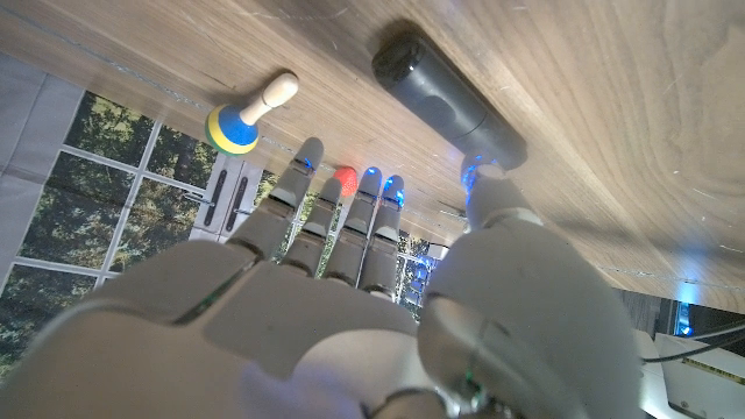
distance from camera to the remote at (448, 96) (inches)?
Approximately 6.3in.

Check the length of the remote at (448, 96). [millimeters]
Around 133mm long.

